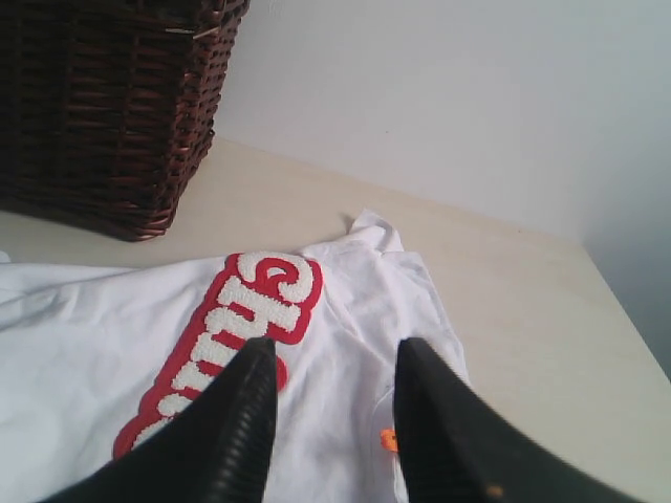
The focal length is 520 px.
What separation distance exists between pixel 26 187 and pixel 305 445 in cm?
32.3

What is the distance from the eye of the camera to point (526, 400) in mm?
466

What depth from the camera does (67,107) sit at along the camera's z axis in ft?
1.34

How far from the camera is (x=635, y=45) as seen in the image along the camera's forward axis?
1.964 feet

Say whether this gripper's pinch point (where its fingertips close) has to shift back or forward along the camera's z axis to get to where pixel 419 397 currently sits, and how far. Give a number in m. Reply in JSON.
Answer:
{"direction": "back", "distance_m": 0.027}

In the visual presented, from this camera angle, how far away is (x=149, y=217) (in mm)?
474

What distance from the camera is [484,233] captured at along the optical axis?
707mm

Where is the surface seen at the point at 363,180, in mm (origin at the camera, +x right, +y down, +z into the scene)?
(42, -70, 725)

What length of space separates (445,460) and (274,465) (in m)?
0.30

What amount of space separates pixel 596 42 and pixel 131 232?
54.7 cm

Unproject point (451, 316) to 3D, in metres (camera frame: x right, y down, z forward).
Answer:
(0.121, 0.089, 0.532)

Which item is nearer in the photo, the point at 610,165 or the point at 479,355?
the point at 479,355

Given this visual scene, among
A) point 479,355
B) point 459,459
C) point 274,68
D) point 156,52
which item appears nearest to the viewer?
point 459,459

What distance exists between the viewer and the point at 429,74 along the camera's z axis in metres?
0.64

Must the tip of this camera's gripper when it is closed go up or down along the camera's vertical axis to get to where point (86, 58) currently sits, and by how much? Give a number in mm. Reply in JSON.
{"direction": "up", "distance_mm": 160}

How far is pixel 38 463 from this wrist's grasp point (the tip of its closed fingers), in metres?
0.26

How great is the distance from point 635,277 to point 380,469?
2.013 feet

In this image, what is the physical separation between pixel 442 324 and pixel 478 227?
0.24 metres

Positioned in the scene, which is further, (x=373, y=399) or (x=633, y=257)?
(x=633, y=257)

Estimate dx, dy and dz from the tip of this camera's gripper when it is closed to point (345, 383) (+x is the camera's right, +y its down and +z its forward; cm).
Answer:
(0.8, 8.9, 29.5)

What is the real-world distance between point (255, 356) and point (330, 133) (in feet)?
1.99

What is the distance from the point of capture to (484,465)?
0.07m

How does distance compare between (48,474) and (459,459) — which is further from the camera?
(48,474)

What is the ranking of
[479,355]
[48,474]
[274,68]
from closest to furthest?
[48,474] < [479,355] < [274,68]

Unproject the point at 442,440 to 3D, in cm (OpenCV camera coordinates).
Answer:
(1.6, 3.2, 7.8)

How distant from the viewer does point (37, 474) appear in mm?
287

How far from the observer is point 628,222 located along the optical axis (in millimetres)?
736
